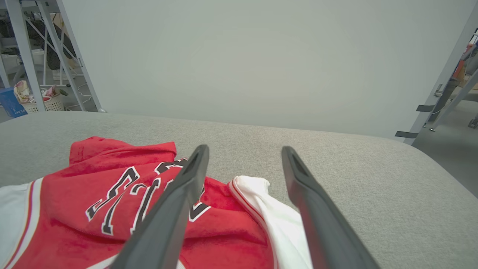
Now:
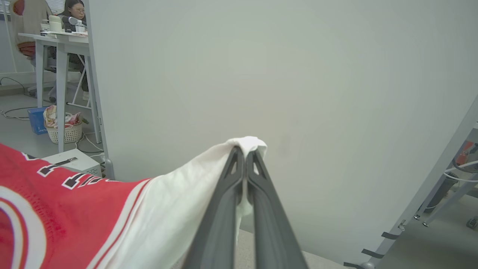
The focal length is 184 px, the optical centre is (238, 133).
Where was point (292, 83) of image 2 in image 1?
out of view
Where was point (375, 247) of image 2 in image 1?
[409, 127]
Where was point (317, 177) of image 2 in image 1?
[347, 57]
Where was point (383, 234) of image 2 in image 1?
[418, 108]
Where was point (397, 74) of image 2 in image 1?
out of view
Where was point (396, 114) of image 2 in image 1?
out of view
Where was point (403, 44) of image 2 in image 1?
out of view
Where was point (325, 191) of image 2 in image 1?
[356, 73]
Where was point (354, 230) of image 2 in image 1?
[387, 112]
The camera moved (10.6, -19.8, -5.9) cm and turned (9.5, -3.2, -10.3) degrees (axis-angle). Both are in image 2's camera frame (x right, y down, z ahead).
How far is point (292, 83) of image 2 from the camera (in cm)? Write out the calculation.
Match in image 1: out of view, so can't triangulate
Depth by eye ≈ 49.6 cm
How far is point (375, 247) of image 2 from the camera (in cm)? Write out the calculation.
Match in image 1: (409, 127)
Lens distortion: too large to triangulate
Depth by eye ≈ 56.4 cm
